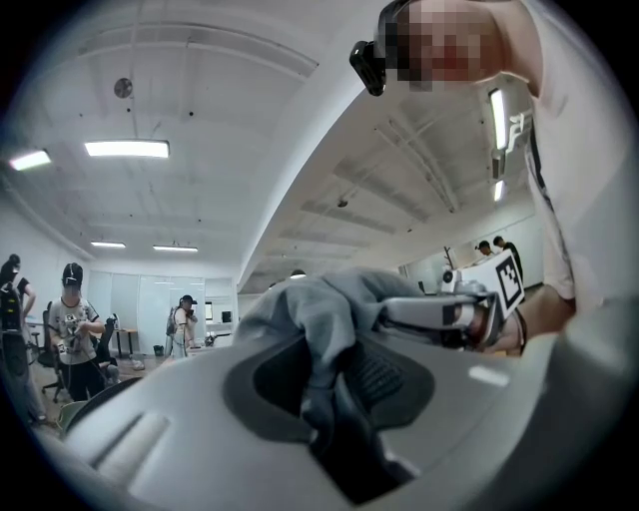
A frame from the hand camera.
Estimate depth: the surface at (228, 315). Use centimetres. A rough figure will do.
About 490 centimetres
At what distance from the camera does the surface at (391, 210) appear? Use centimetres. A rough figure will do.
About 485 centimetres
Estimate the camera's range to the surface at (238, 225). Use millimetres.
About 4280 millimetres
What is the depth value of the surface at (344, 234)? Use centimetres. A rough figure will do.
About 608 centimetres
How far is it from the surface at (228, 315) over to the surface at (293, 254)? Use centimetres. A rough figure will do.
About 354 centimetres
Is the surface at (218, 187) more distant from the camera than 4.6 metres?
No
